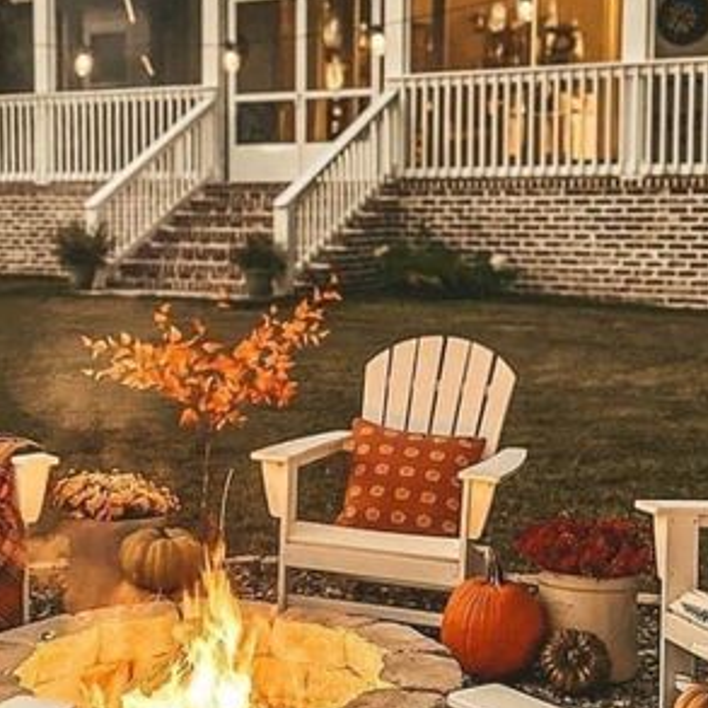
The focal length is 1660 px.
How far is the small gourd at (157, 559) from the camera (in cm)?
476.2
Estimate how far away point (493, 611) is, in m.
4.57
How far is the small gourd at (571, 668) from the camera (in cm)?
455.9
